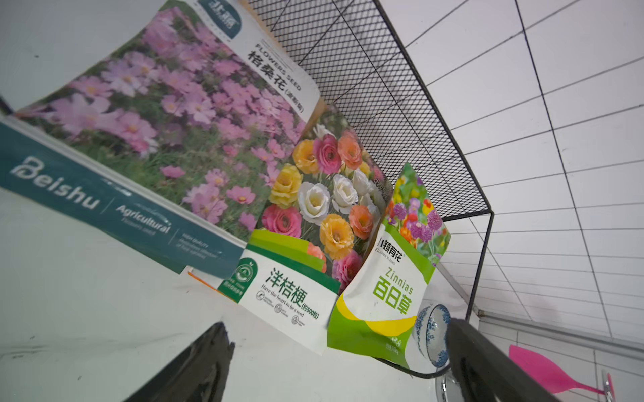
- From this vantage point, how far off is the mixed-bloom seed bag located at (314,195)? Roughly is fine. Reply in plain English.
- That's 19cm.
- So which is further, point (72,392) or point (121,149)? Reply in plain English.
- Point (72,392) is further away.
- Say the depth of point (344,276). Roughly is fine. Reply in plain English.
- Around 20cm.
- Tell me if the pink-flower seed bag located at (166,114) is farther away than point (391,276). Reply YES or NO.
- NO
